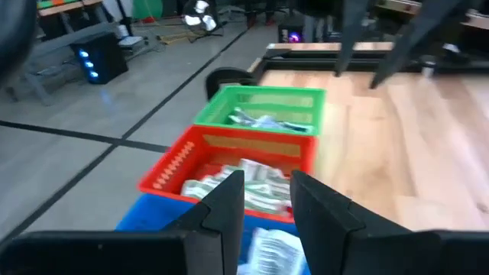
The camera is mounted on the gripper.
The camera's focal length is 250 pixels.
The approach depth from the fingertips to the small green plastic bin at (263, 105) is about 11.0 inches.
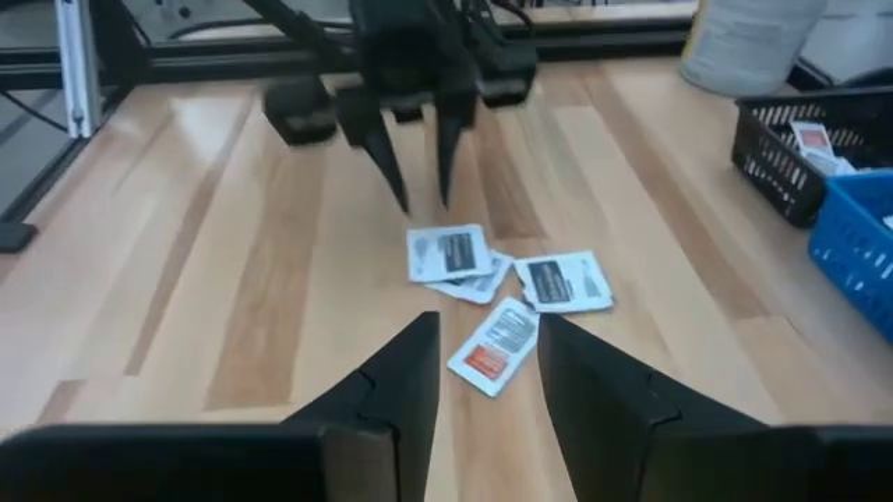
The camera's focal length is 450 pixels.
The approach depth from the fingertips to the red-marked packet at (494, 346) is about 5.4 inches.
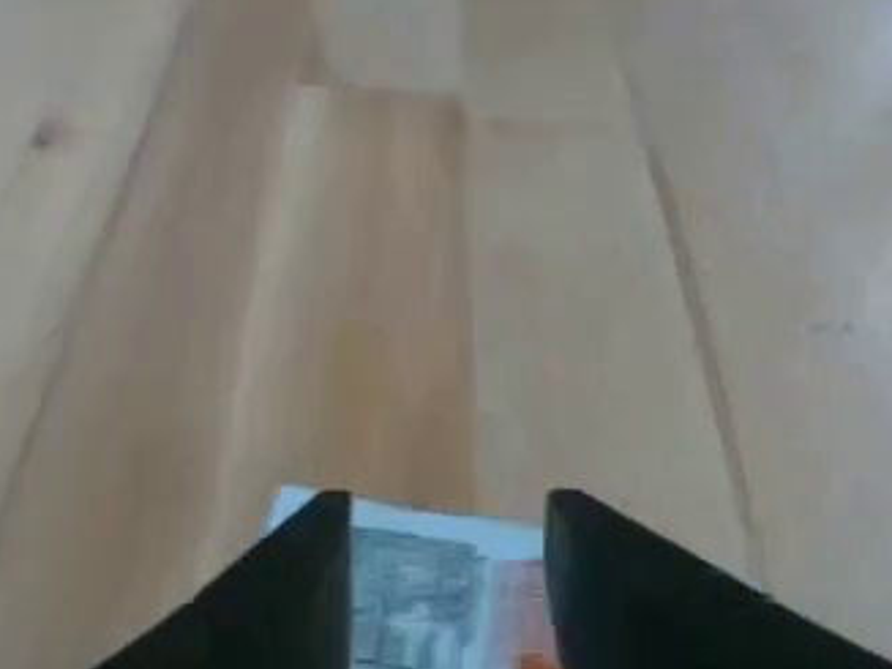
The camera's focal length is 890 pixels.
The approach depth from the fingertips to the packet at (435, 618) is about 0.6 inches.
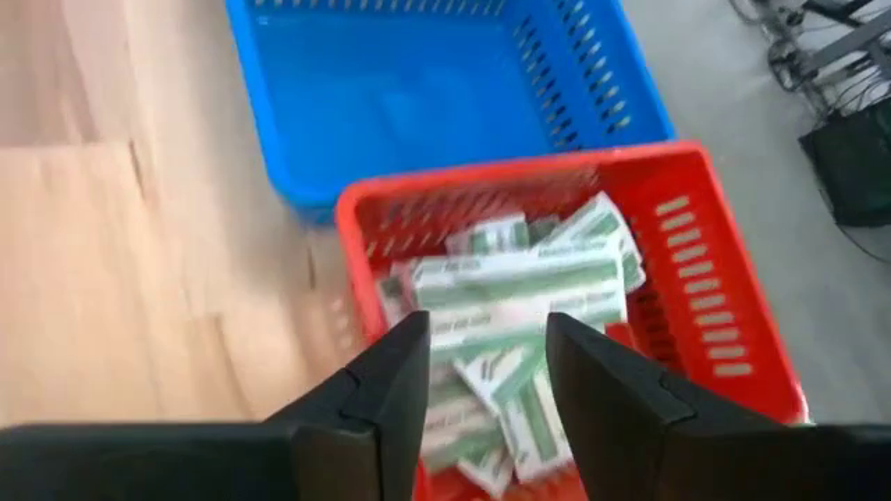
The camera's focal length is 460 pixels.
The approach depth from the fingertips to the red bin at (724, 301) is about 2.7 inches.
